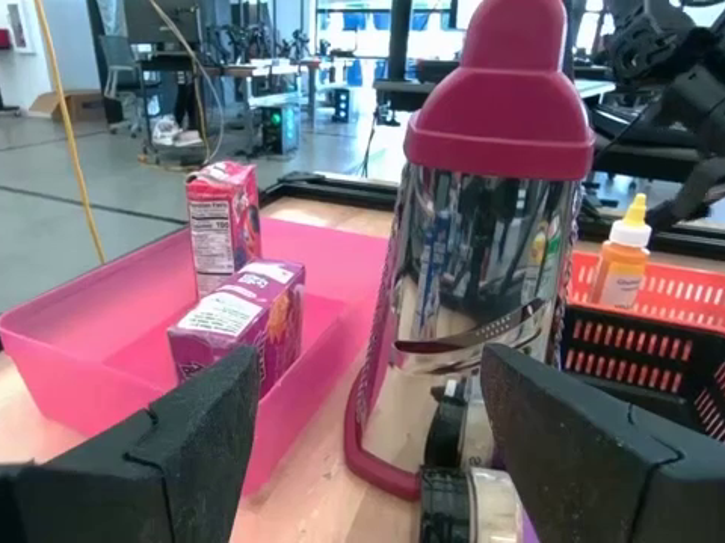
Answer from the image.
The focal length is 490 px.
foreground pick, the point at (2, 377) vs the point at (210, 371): The point at (210, 371).
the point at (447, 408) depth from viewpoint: 256 mm.
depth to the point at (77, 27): 4675 mm.
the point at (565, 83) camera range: 197 mm.
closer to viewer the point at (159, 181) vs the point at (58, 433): The point at (58, 433).
